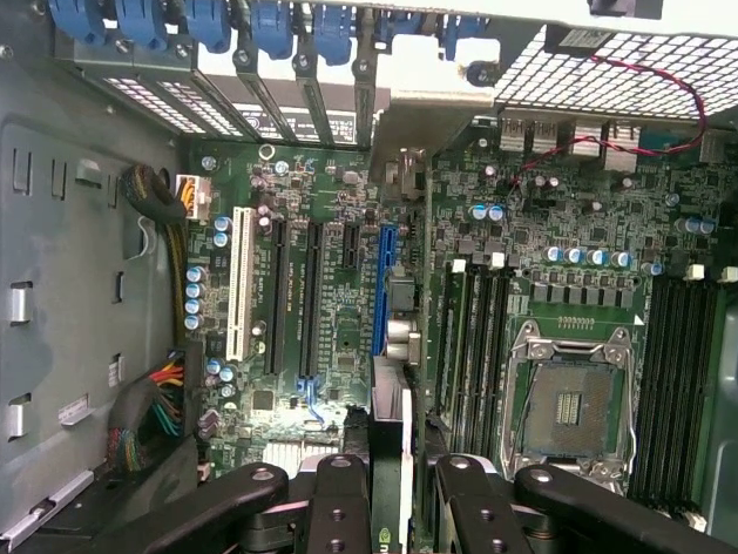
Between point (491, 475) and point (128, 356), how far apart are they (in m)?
0.19

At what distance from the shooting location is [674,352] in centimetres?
27.3

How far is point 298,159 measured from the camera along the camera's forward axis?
26.6cm

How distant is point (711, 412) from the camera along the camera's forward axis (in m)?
0.28

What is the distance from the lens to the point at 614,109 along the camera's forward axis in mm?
224

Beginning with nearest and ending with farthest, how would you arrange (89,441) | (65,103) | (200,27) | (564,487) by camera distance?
(564,487) → (200,27) → (65,103) → (89,441)

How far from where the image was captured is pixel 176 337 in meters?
0.27

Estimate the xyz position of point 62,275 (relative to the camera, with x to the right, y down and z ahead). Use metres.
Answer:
(-0.114, -0.001, 0.170)

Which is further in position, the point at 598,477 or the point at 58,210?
the point at 598,477

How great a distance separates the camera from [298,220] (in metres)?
0.27

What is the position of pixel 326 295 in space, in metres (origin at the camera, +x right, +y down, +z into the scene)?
(-0.025, 0.011, 0.270)

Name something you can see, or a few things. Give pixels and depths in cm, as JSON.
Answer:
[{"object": "gpu", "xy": [393, 402], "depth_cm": 13.5}]

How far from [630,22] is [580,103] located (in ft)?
0.36

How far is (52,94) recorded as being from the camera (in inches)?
6.20

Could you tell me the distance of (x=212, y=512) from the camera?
8.6 centimetres

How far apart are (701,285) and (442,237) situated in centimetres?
15.3

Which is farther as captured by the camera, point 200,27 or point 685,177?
point 685,177

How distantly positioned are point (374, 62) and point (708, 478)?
306mm
